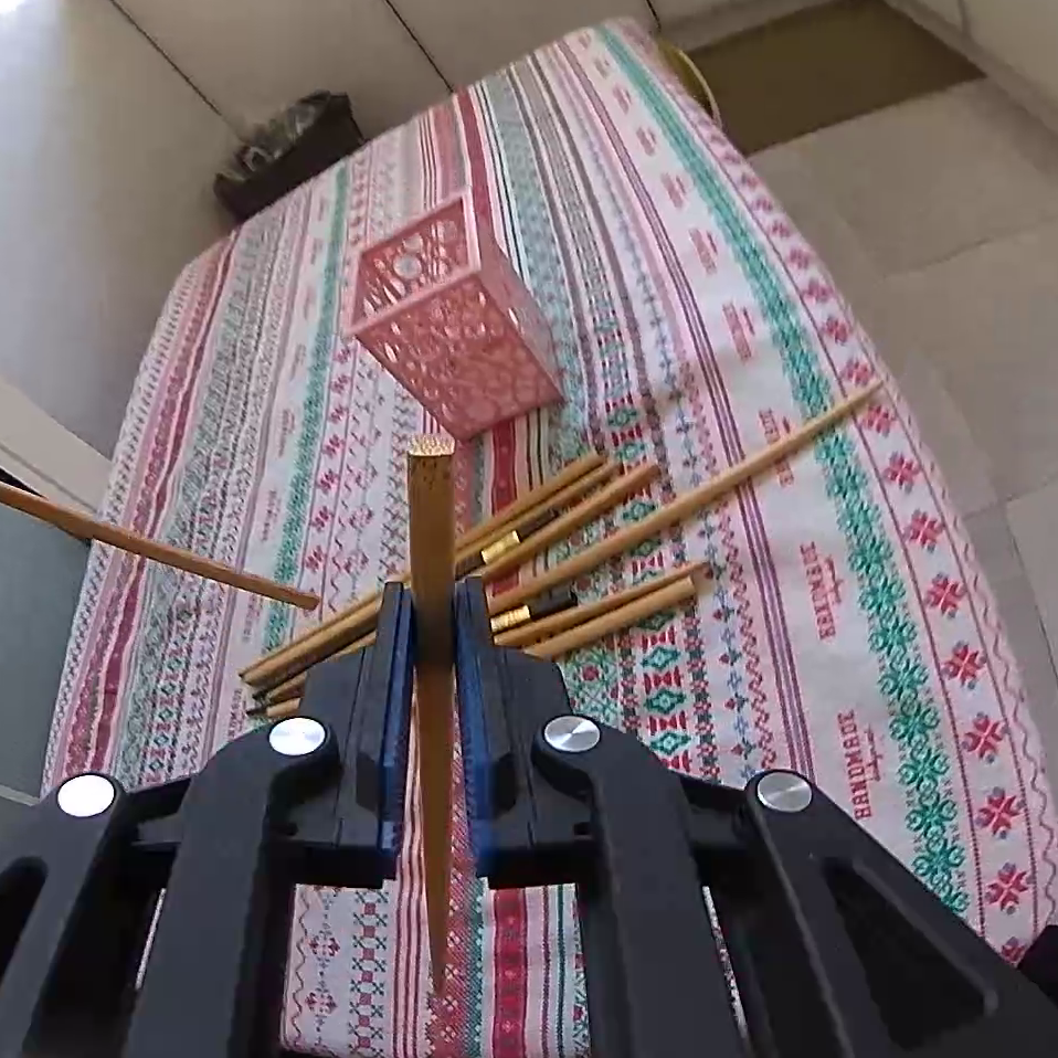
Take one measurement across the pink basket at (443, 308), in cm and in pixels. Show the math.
Actual span ≈ 12.1 cm
Edges: (390, 235), (507, 417)
Apparent span = √((507 − 390)² + (417 − 235)²) = 216 px
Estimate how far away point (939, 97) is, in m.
0.686
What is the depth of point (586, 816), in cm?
5.9
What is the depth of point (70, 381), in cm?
71.9
